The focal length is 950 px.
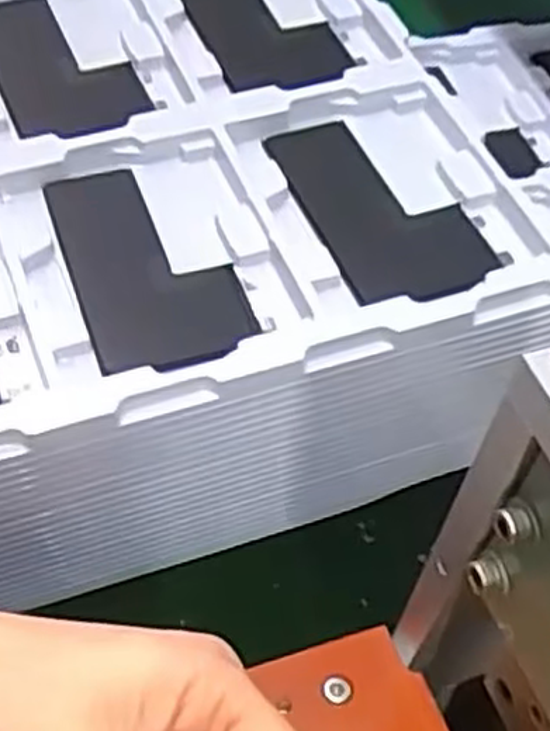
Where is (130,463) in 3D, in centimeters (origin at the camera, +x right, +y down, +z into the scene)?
(-5.5, 3.7, 35.2)

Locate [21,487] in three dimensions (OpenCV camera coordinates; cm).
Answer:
(-9.3, 4.5, 34.0)

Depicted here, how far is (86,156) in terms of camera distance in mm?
413

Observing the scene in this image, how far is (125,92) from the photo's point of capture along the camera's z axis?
0.448 m

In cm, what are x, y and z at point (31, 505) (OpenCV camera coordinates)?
(-9.2, 5.3, 35.1)

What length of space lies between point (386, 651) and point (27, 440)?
13.9cm

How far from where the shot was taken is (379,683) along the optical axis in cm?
28.5

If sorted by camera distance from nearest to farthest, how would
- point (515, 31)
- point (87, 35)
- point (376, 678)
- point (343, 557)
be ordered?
point (376, 678) < point (343, 557) < point (87, 35) < point (515, 31)

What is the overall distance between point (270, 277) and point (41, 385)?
0.332 ft

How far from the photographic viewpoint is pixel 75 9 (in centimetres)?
49.4

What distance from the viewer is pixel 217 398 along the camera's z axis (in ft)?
1.127

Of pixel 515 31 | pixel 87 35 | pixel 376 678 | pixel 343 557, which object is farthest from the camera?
pixel 515 31

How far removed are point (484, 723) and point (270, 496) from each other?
15.3cm

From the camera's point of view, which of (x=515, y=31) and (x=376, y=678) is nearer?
(x=376, y=678)

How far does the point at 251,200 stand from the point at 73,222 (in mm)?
74

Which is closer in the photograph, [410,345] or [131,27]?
[410,345]

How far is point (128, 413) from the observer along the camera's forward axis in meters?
0.331

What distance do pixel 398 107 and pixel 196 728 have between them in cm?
31.3

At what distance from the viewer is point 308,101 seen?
17.29 inches

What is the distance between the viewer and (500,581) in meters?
0.229

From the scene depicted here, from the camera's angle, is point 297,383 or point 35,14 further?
point 35,14

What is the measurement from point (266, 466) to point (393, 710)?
0.442 feet

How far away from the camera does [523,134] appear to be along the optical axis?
1.934ft
